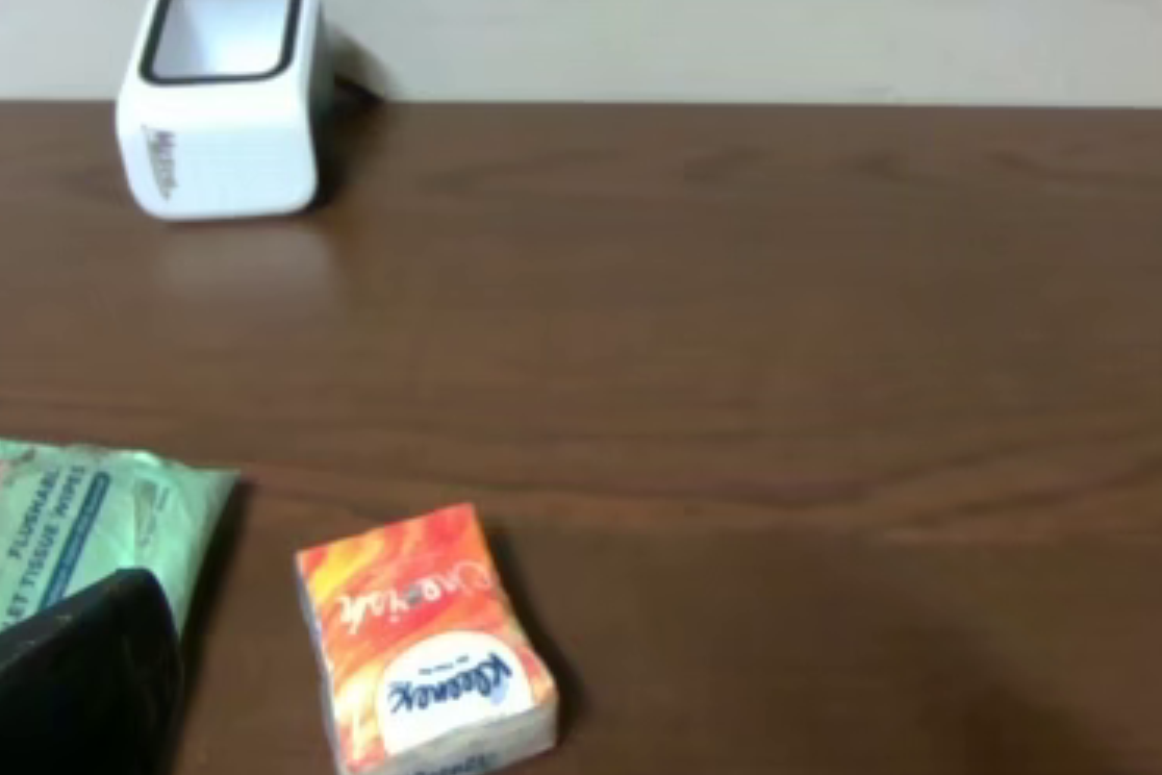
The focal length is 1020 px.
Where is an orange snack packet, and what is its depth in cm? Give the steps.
Location: (438, 682)
Edge pixels: (327, 688), (519, 632)
Size in pixels = sqrt((519 - 327)^2 + (688 - 632)^2) = 200 px
Actual size ≈ 4.7 cm
Distance from the camera = focal length * actual size / size in pixels = 1020 * 4.7 / 200 = 24.0 cm
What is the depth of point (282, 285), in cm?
44.1
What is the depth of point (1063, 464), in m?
0.344
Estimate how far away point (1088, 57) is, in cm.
57.5
